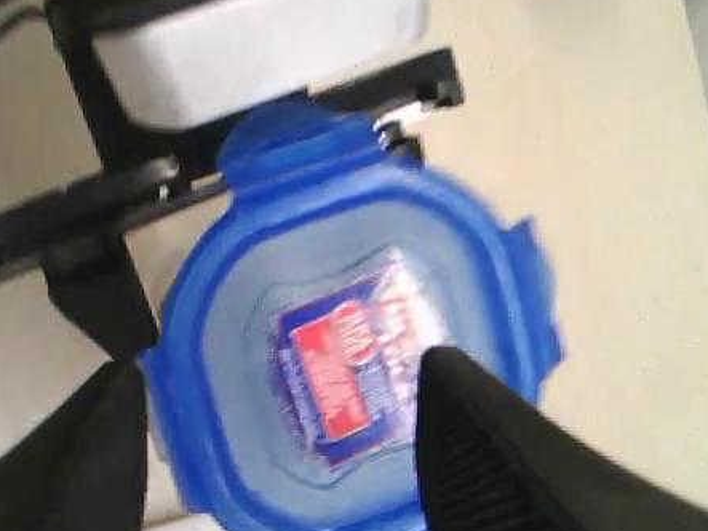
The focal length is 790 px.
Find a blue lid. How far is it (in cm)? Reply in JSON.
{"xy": [350, 259], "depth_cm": 18.8}
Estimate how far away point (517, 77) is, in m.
0.47
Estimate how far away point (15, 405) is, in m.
0.31
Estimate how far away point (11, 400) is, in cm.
30.7
